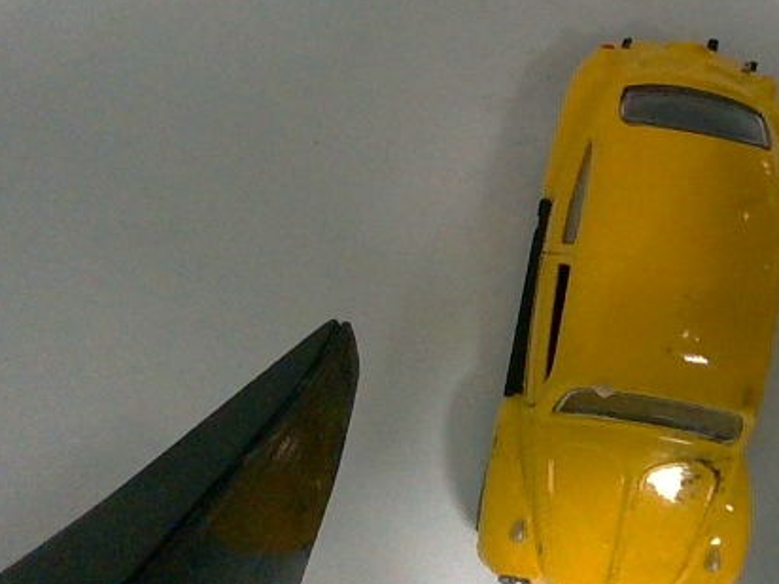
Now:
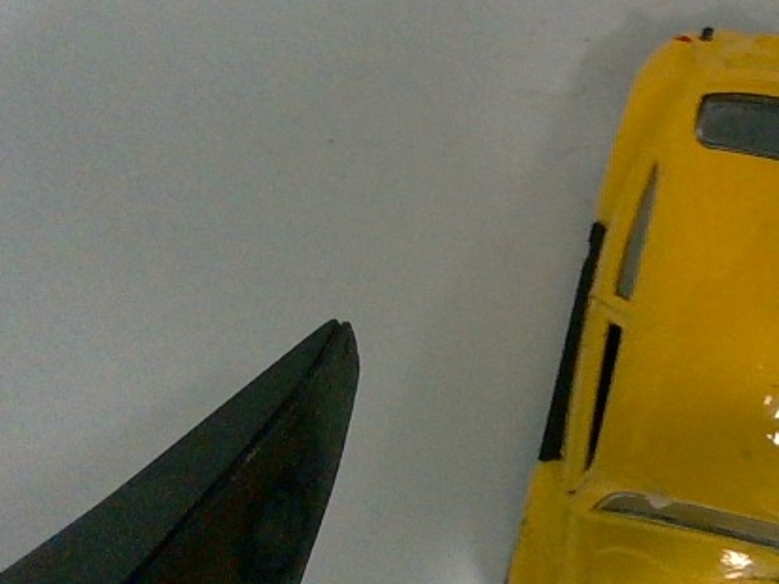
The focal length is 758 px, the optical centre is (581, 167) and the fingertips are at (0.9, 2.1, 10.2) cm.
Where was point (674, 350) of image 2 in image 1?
[611, 277]
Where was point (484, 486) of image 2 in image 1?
[459, 429]
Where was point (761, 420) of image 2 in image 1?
[678, 325]
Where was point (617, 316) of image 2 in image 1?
[565, 258]
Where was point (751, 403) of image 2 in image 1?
[671, 313]
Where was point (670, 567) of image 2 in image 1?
[615, 455]
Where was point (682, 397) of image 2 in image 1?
[619, 312]
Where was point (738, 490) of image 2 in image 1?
[664, 378]
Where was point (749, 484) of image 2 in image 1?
[672, 373]
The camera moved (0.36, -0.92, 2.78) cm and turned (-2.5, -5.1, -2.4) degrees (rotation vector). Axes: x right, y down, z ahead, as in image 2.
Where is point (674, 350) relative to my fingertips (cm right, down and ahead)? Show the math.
Same point in image 1: (611, 277)
Lens distortion: small
Without the rotation = (611, 277) rotated by (2.5, 5.1, 2.4) degrees = (675, 247)
Shift in y = 247 - 350 = -103 px
Pixels from centre = 247 - 167 = 80 px
Depth = (focal length × move down - pixels from centre × move ahead) / shift = (758 × (-0.92) - 80 × 2.78) / (-103) = (-697.36 - 222.4) / (-103) = -919.76 / (-103) = 8.9 cm
Right of the camera = (x - centre x) × depth / focal length = (674 - 581) × 8.9 / 758 = 1.1 cm
Down from the camera = (y - centre y) × depth / focal length = (350 - 167) × 8.9 / 758 = 2.1 cm
From the fingertips = (right, down, depth) - fingertips = (1.1, 2.1, 8.9) - (0.9, 2.1, 10.2) = (0.2, 0.0, -1.3) cm
Would closing now pinch that exact spot? yes
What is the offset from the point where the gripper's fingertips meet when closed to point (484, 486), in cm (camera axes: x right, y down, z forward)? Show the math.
Same point in image 1: (459, 429)
Lens distortion: small
Without the rotation = (459, 429) rotated by (2.5, 5.1, 2.4) degrees = (519, 386)
Shift in y = 386 - 486 = -100 px
Pixels from centre = 386 - 167 = 219 px
Depth = (focal length × move down - pixels from centre × move ahead) / shift = (758 × (-0.92) - 219 × 2.78) / (-100) = (-697.36 - 608.82) / (-100) = -1306.18 / (-100) = 13.1 cm
Right of the camera = (x - centre x) × depth / focal length = (484 - 581) × 13.1 / 758 = -1.7 cm
Down from the camera = (y - centre y) × depth / focal length = (486 - 167) × 13.1 / 758 = 5.5 cm
From the fingertips = (right, down, depth) - fingertips = (-1.7, 5.5, 13.1) - (0.9, 2.1, 10.2) = (-2.6, 3.4, 2.9) cm
Would closing now pinch that exact spot? no
